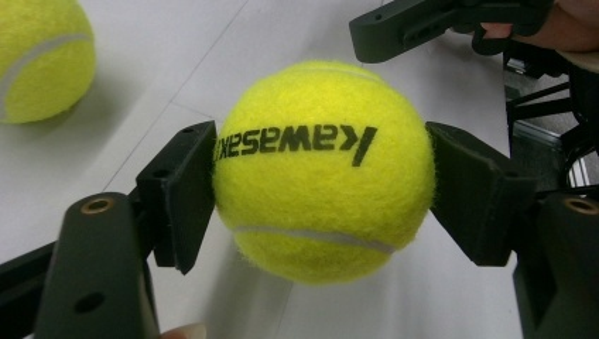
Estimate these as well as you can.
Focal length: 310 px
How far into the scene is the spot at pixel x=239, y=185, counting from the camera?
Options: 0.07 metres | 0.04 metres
0.07 metres

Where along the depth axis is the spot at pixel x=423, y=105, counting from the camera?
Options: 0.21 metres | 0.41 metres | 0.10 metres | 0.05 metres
0.21 metres

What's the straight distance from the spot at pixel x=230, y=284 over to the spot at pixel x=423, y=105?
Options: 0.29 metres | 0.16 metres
0.16 metres

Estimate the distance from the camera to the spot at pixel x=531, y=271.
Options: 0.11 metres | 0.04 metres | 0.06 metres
0.06 metres

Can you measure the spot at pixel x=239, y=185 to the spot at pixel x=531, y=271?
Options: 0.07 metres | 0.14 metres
0.07 metres

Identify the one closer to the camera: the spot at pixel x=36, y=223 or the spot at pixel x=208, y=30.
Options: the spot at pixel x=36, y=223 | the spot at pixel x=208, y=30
the spot at pixel x=36, y=223

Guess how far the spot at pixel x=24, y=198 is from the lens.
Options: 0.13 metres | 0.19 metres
0.13 metres

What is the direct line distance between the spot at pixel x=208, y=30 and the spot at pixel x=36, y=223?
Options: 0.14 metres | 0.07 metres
0.14 metres

